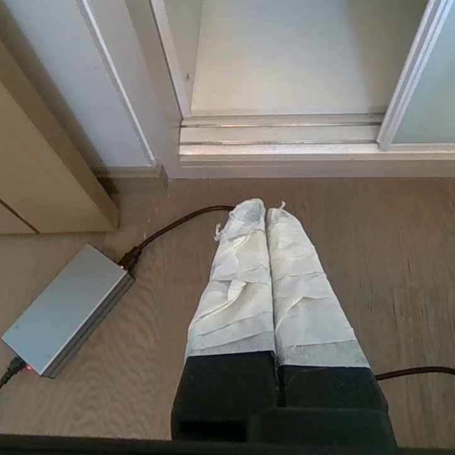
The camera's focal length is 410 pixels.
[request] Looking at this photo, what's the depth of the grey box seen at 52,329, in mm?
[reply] Roughly 663 mm.
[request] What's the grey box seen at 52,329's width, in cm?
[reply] Something like 10.7 cm.
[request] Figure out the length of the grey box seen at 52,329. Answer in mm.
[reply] I'd say 204 mm.
